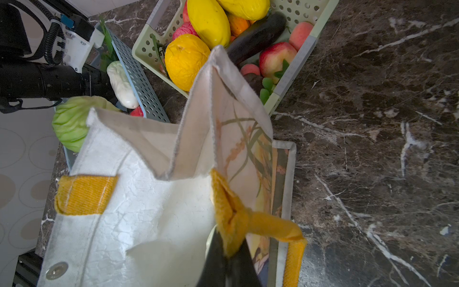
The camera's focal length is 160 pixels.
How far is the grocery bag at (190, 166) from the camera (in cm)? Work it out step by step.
Real size ~ 27.4 cm
Edge pixels: (73, 166), (294, 166)
Size in the image = 294 - 73 = 221 px
Distance = focal length * real size / size in the image = 160 * 27.4 / 221 = 19.8 cm
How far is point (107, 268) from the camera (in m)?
0.19
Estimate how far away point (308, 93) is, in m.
0.27
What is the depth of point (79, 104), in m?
0.28
